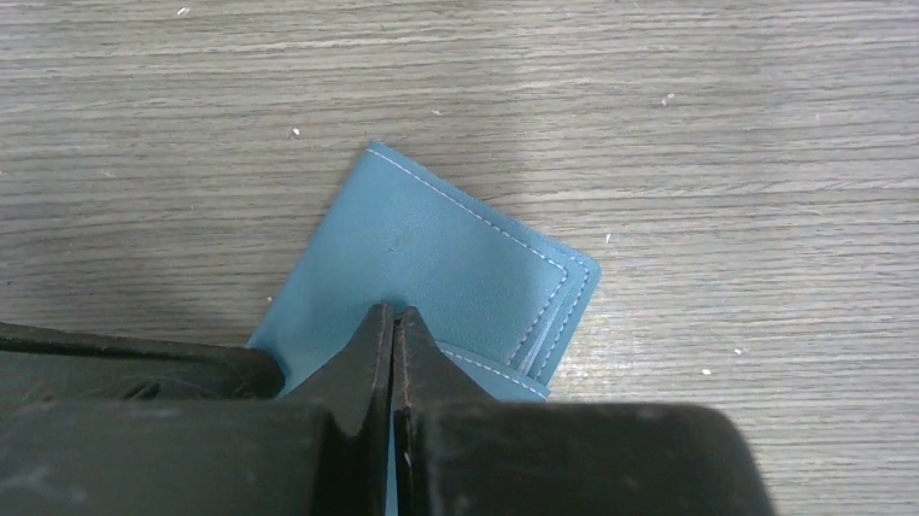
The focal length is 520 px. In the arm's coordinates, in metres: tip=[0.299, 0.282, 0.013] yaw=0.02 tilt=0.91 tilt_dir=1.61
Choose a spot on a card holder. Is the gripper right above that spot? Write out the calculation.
Card holder: pixel (427, 250)
Going straight down, the gripper lands at: (392, 316)
Error right in the picture ≈ 0.010 m
Error up in the picture ≈ 0.020 m
Picture right, in the arm's axes = (cos(yaw), sin(yaw)) = (cos(0.02), sin(0.02)) = (1.000, 0.020)
Picture up, in the arm's axes = (-sin(yaw), cos(yaw)) = (-0.020, 1.000)
Move = error right × picture right + error up × picture up = 0.010 × (1.000, 0.020) + 0.020 × (-0.020, 1.000) = (0.010, 0.020) m
Goal = tip + move = (0.299, 0.282) + (0.010, 0.020) = (0.309, 0.302) m
Distance to move = √(0.010² + 0.020²) = 0.022 m
Lined up (within 0.02 m)? 0.022 ≥ 0.02, so no
